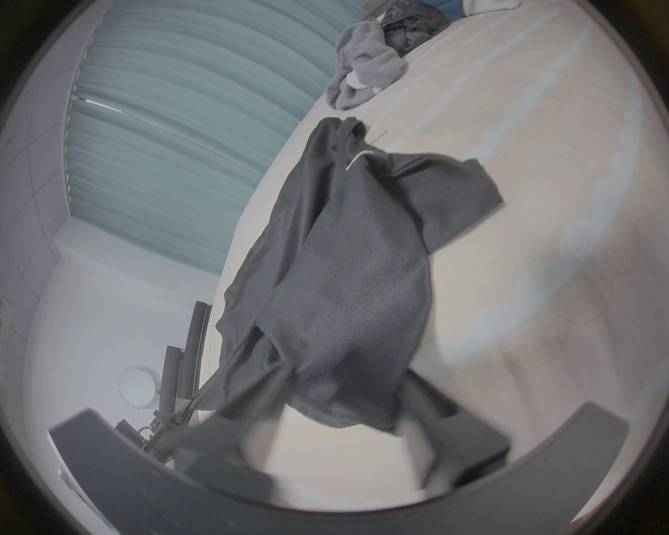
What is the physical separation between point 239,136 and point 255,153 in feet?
0.637

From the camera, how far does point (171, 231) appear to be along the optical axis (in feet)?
5.296

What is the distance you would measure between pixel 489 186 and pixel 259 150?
1.670m

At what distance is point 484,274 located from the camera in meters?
0.068

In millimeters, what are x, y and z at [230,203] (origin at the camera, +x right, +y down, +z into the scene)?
(-1033, -634, 1591)

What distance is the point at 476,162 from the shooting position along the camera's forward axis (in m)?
0.078

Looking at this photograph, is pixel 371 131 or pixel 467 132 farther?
pixel 371 131

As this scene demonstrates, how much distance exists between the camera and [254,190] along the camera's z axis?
1533mm

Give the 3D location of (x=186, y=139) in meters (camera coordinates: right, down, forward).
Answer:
(-1.218, -1.059, 1.029)

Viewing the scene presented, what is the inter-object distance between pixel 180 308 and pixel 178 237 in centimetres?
88.5

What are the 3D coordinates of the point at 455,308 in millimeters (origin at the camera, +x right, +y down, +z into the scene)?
(58, 20, 75)

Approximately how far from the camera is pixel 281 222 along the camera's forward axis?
286mm

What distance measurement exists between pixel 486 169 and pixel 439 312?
87 millimetres

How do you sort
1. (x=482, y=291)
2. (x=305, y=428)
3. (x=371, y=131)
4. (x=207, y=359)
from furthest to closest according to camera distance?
(x=207, y=359), (x=371, y=131), (x=305, y=428), (x=482, y=291)

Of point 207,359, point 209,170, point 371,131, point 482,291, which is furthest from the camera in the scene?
point 209,170

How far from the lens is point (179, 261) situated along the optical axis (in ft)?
6.442

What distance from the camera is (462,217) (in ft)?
0.266

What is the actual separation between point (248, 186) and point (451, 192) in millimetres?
1792

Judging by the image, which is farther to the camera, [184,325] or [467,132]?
[184,325]

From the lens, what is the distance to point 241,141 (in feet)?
3.866

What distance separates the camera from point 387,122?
0.169m

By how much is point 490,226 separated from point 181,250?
268.5 cm

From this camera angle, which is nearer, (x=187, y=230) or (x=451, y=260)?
(x=451, y=260)
